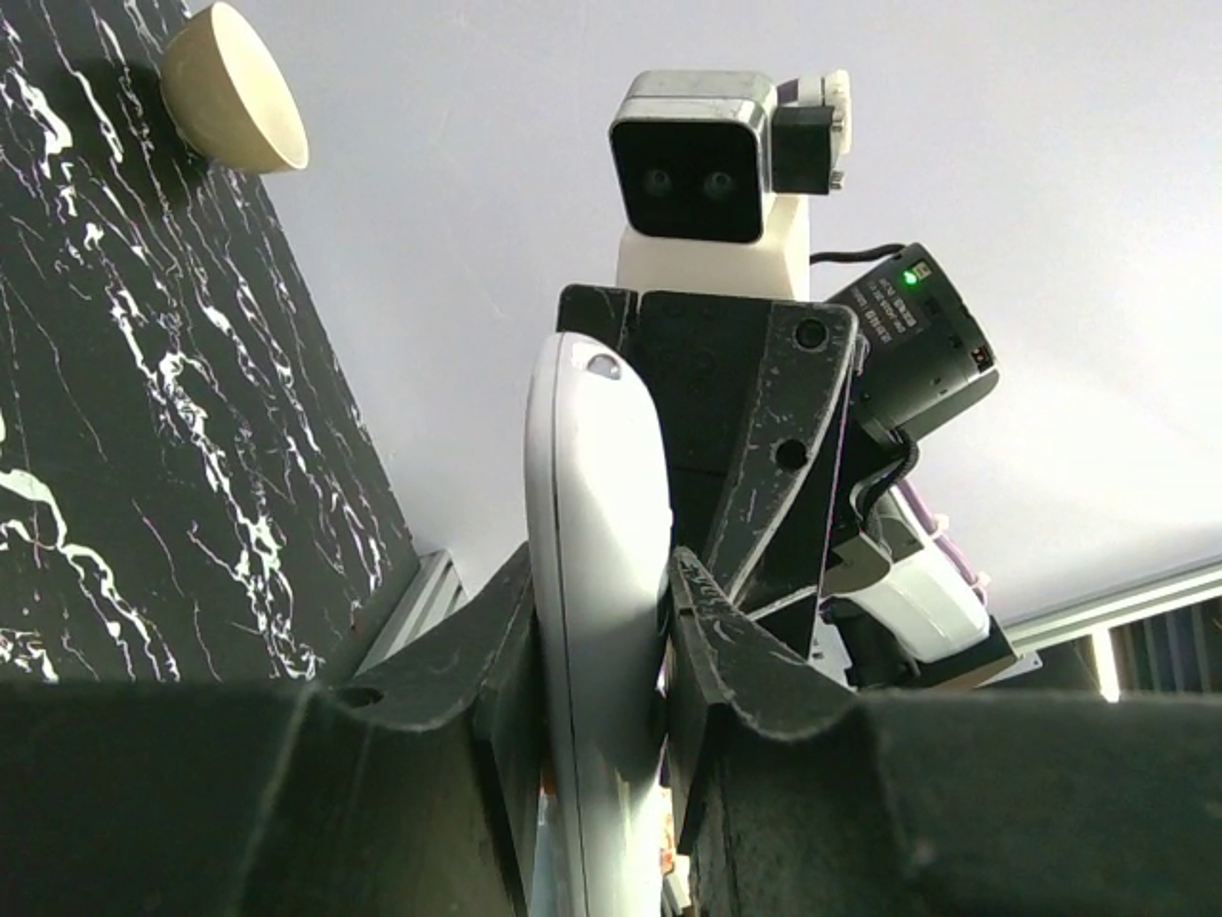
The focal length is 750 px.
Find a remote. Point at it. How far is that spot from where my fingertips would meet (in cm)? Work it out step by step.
Where the fingertips would meet: at (604, 562), depth ≈ 14.9 cm
Remote: at (596, 497), depth ≈ 9.7 cm
Forward = object depth - fingertip depth = 9.7 - 14.9 = -5.2 cm
Right of the fingertips ≈ 0.0 cm
Down from the fingertips ≈ -1.5 cm
Total distance = √(forward² + right² + down²) = √((-5.2)² + 0.0² + (-1.5)²) = 5.4 cm
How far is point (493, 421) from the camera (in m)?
0.768
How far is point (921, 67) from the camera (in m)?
0.691
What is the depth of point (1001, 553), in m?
0.814
